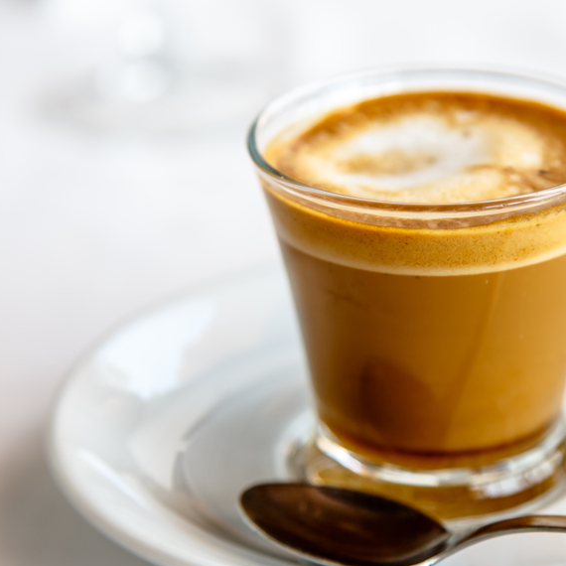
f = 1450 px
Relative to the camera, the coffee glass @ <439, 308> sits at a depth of 262 millimeters.
